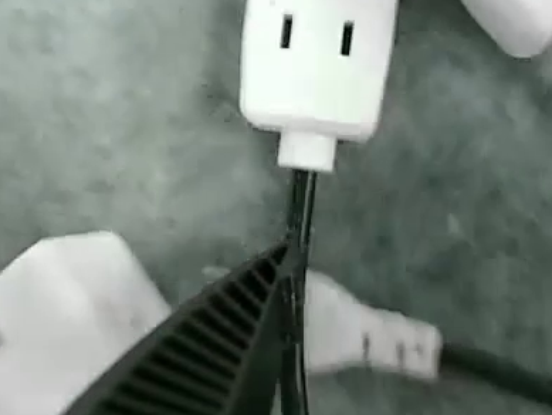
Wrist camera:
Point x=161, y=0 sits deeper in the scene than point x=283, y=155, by 22 millimetres.
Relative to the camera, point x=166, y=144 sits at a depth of 158 millimetres.
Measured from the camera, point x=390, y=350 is 133 millimetres away.
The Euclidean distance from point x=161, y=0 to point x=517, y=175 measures 94 millimetres.
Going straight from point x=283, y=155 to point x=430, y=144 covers 33 millimetres.
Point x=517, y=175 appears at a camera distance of 132 millimetres.
